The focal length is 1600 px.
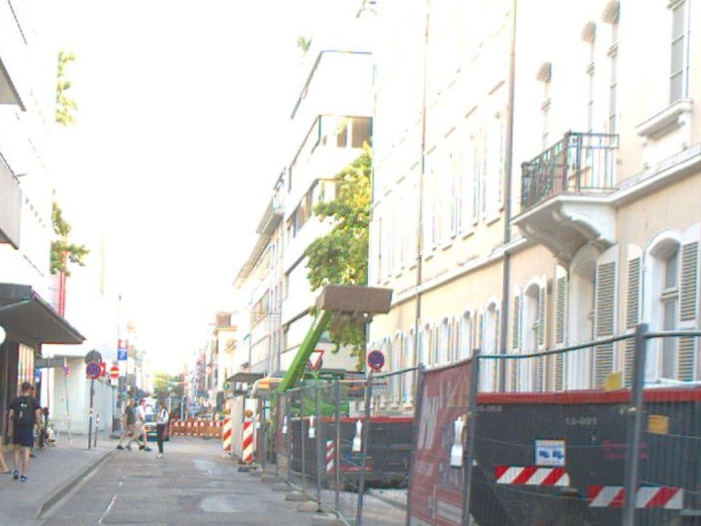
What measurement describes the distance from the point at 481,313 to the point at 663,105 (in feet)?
42.8

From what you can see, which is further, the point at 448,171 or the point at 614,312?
the point at 448,171

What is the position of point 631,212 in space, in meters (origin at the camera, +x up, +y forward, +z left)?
(0.72, 25.26, -4.30)

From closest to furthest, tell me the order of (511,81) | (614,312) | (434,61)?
(614,312) → (511,81) → (434,61)

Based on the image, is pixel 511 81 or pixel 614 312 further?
pixel 511 81

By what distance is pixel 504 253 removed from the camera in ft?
112

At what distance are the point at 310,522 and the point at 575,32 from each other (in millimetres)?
10612

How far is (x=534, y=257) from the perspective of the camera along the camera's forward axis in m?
31.8

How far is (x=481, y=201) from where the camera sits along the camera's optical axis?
37.5m

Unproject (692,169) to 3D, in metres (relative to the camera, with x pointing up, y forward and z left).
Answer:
(1.19, 22.33, -4.60)

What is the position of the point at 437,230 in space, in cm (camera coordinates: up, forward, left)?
(81, 4321, -228)

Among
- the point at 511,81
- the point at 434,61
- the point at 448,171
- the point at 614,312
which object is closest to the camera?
the point at 614,312

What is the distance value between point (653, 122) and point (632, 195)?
1266mm

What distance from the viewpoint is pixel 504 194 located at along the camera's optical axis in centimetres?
3474

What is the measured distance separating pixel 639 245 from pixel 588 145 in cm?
448

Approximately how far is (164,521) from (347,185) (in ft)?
172

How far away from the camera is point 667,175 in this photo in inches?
911

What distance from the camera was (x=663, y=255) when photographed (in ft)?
79.1

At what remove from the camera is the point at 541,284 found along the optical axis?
3112 centimetres

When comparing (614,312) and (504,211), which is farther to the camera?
(504,211)

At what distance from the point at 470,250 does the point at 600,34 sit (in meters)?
11.5

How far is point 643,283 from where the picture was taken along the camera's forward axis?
24347 millimetres

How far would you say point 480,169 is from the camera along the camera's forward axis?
3766 cm
